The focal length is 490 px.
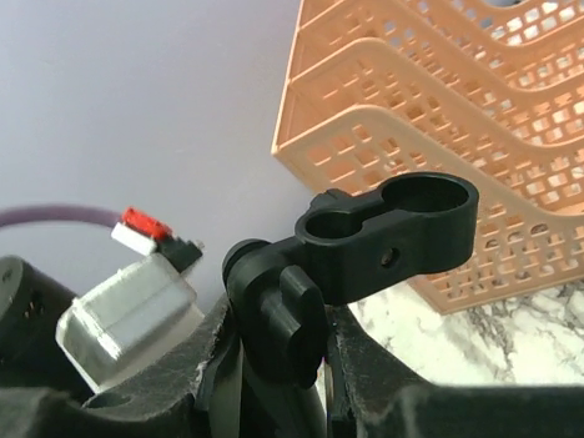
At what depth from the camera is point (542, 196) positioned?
0.47 m

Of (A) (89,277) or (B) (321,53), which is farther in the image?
(A) (89,277)

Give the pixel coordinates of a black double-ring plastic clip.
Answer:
[389, 228]

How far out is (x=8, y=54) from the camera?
553 millimetres

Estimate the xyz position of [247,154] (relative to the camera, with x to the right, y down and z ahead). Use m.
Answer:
(-0.063, -0.092, 0.708)

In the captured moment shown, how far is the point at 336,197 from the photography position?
150mm

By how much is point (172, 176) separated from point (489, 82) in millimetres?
419

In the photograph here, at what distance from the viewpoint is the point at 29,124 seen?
1.931 feet

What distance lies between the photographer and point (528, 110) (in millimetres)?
490

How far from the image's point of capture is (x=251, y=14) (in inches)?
25.04

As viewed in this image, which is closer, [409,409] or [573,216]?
[409,409]

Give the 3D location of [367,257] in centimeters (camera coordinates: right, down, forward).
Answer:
(2.0, 1.0, 12.6)

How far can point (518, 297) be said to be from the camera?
0.46 m

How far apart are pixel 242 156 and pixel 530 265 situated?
1.374 ft

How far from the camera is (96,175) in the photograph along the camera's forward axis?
641mm

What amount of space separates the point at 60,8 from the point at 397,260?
567 millimetres

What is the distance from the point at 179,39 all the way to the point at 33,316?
1.552 feet

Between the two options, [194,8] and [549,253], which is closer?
[549,253]
